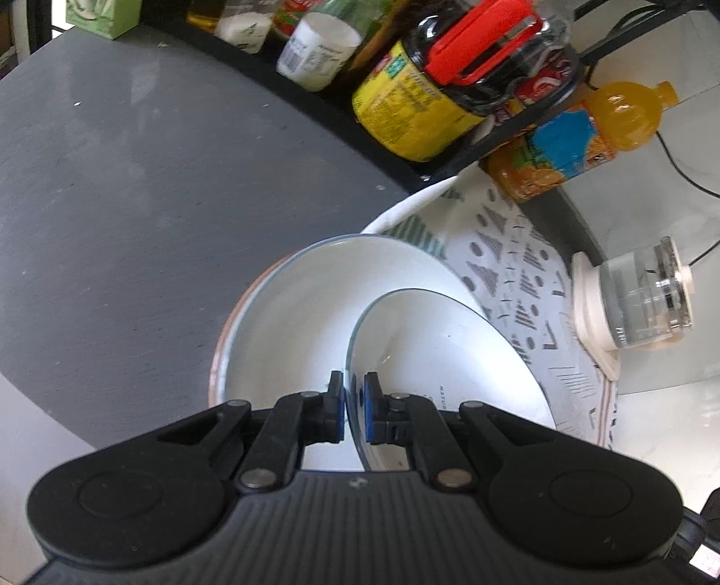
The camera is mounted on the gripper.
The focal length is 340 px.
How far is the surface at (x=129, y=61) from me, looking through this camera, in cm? I'd say 18.0 centimeters.
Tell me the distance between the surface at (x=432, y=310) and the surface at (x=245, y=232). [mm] Roughly 133 millimeters in a straight line.
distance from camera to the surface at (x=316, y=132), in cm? I'd estimate 26.0 centimeters.
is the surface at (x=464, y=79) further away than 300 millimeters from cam Nope.
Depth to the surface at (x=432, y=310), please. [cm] Its depth is about 21.4 centimeters.
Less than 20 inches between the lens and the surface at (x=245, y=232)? Yep.
